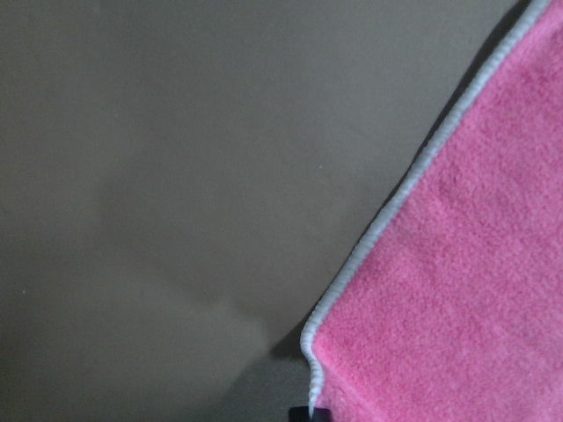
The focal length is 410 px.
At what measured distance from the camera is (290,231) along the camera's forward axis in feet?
0.601

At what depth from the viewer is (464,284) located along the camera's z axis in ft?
0.597

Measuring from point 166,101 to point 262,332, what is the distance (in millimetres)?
111

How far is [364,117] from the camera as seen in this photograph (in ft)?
0.585

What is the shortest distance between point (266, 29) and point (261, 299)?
0.118 m

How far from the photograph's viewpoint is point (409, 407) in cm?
18.8

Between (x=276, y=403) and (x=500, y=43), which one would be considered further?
(x=276, y=403)

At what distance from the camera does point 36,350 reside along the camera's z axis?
187 millimetres

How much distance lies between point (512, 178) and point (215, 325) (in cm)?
14.7

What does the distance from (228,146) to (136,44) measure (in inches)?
2.26

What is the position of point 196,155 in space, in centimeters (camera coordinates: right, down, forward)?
(-3.7, -2.6, 17.9)

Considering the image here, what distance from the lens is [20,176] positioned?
0.178 metres

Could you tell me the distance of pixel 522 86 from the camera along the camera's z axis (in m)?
0.174

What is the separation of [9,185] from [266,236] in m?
0.115

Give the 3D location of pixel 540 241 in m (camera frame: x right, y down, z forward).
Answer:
(0.114, 0.012, 0.180)

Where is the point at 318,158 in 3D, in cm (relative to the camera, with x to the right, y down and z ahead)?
(1.6, -2.4, 18.0)

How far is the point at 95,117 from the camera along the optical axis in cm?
17.6

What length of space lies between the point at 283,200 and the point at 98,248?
8.5cm

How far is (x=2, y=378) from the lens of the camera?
7.38 inches
